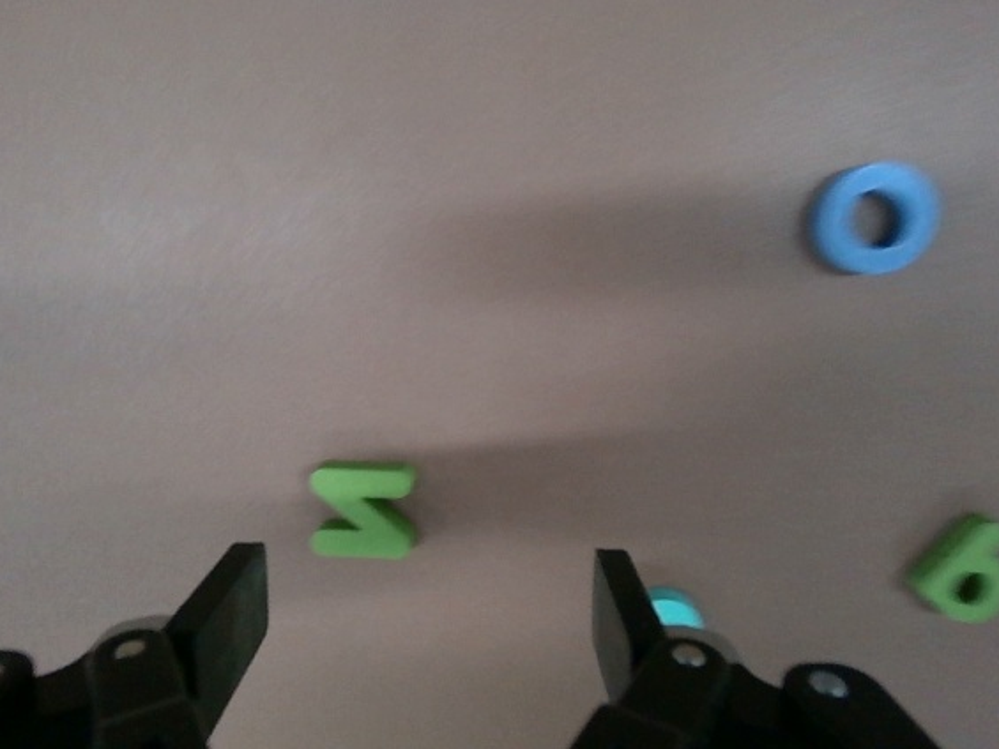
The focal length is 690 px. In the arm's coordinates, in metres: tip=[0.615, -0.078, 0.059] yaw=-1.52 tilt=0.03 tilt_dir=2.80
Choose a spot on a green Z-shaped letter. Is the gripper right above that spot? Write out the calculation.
Green Z-shaped letter: at (365, 511)
Where the gripper would land: (443, 500)
Offset right in the image ~ -0.024 m
Offset up in the image ~ -0.001 m
Image right, in the arm's axes = (cos(yaw), sin(yaw)) = (cos(-1.52), sin(-1.52)) = (0.051, -0.999)
Image up, in the arm's axes = (-sin(yaw), cos(yaw)) = (0.999, 0.051)
Move = offset right * image right + offset up * image up = -0.024 * (0.051, -0.999) + (-0.001) * (0.999, 0.051) = (-0.002, 0.024) m
Target = tip + move = (0.615, -0.078) + (-0.002, 0.024) = (0.613, -0.054) m
Length of the move = sqrt((-0.002)**2 + 0.024**2) = 0.024 m
Lined up (within 0.02 m)? 0.024 >= 0.02, so no
